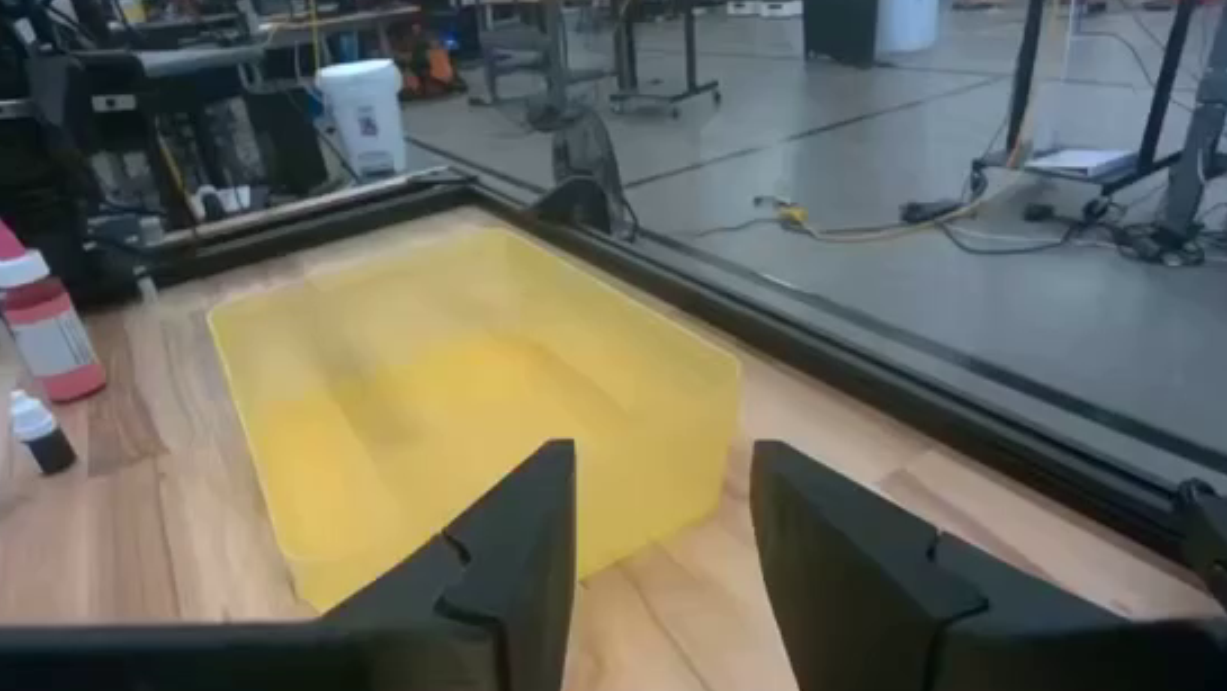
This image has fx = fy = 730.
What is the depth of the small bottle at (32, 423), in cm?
38.1
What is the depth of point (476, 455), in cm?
37.4
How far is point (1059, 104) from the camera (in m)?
3.059
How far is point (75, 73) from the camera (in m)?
0.450
